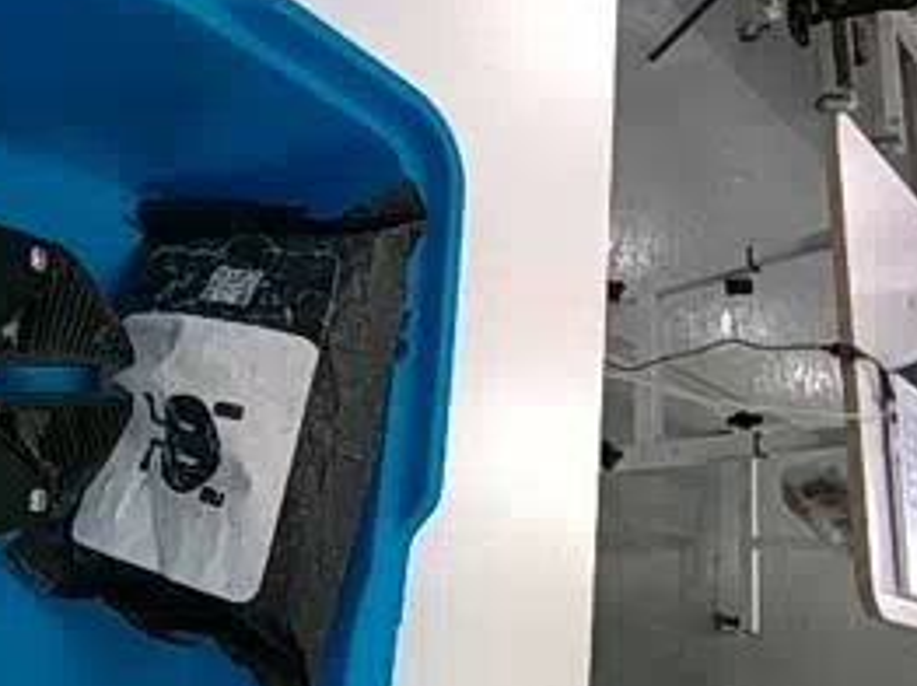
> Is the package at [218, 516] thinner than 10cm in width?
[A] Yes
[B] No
A
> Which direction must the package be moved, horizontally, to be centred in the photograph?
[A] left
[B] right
B
